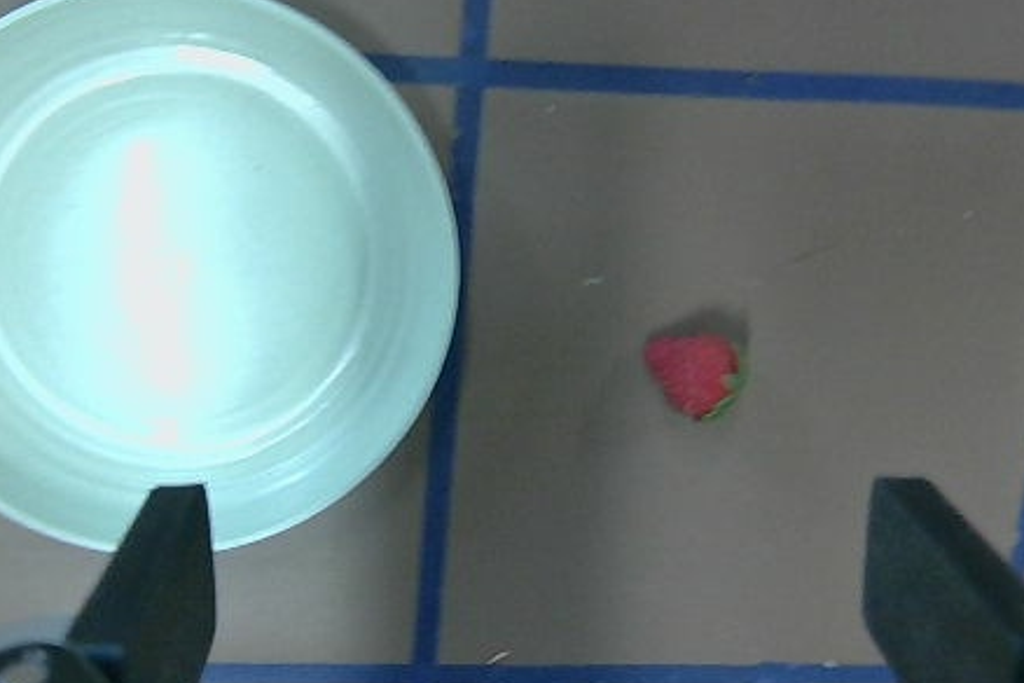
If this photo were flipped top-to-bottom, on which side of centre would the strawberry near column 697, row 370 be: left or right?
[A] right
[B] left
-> A
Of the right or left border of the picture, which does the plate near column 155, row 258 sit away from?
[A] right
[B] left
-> A
